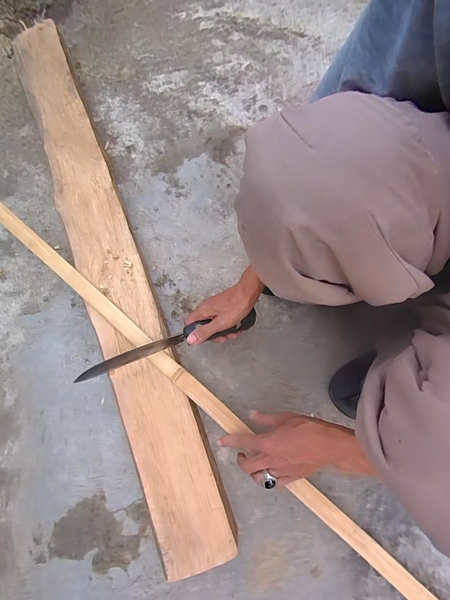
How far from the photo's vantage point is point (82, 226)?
558 mm

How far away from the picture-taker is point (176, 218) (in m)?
0.622

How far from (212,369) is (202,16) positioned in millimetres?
853

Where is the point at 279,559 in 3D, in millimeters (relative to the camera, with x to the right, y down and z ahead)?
(87, 428, 486)

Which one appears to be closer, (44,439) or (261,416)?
(261,416)

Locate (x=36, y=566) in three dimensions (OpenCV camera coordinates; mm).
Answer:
(-318, 448, 480)

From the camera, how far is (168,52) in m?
0.713

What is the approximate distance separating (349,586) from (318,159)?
64.4 centimetres

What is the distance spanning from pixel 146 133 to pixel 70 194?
9.21 inches

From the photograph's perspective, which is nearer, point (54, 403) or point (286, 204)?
point (286, 204)

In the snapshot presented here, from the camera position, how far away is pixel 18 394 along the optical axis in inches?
21.34

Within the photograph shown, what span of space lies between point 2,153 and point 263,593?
3.286 feet

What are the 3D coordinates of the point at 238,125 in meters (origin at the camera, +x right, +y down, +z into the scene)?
(0.026, -0.390, 0.668)

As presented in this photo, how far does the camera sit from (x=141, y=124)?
0.671 meters

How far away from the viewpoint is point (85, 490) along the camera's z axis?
1.659 feet

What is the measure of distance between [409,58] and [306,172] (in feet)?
0.488

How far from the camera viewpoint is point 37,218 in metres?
0.622

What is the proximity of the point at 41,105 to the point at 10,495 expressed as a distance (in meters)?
0.755

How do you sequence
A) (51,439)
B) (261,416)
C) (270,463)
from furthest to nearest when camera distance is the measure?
(51,439) → (261,416) → (270,463)

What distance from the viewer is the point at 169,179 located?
63.9 centimetres

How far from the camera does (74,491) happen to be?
19.84 inches

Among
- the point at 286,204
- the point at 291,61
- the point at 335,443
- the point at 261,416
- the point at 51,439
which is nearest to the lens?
the point at 286,204

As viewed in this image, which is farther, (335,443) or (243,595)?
(243,595)
